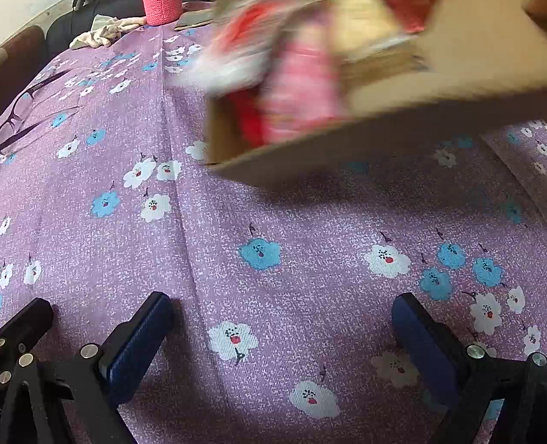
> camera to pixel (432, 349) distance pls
Maybe 6.7 centimeters.
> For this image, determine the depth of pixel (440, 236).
I'd estimate 12.6 centimeters.
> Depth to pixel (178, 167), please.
Around 15.9 centimeters.
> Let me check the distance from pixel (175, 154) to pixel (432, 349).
About 17.5 centimeters apart.
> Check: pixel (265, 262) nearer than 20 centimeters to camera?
Yes
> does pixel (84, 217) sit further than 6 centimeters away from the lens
Yes
